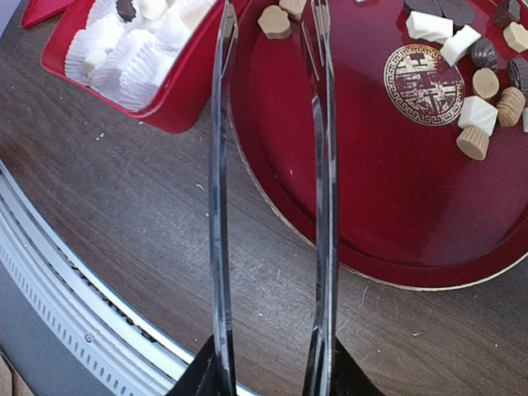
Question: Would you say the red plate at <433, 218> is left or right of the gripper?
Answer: Right, judging by the image.

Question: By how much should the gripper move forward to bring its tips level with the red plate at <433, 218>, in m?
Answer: 0.10 metres along the approach axis.

